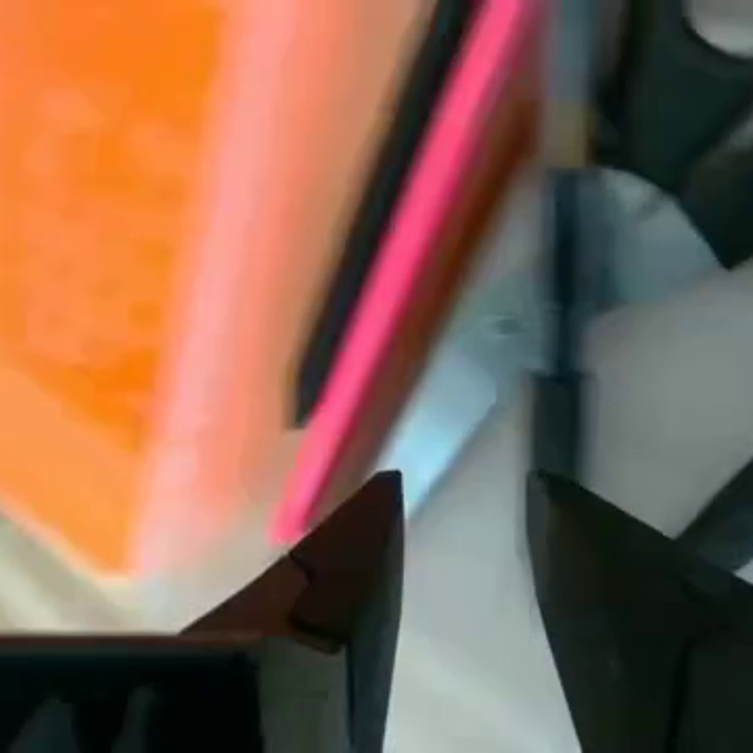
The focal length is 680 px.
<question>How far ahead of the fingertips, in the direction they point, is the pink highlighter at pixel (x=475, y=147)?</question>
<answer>Approximately 0.028 metres</answer>
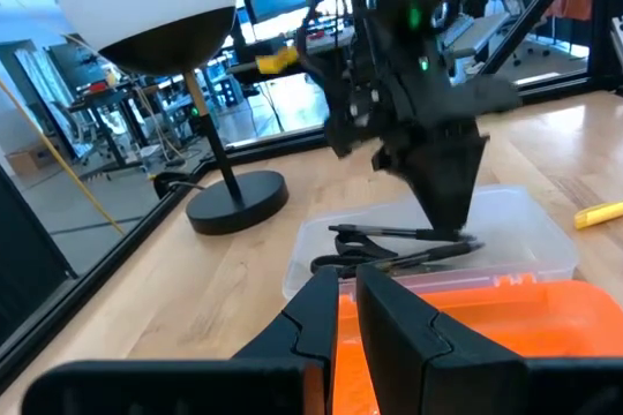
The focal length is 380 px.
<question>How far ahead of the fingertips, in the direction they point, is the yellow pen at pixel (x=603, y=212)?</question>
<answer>Approximately 0.211 metres</answer>
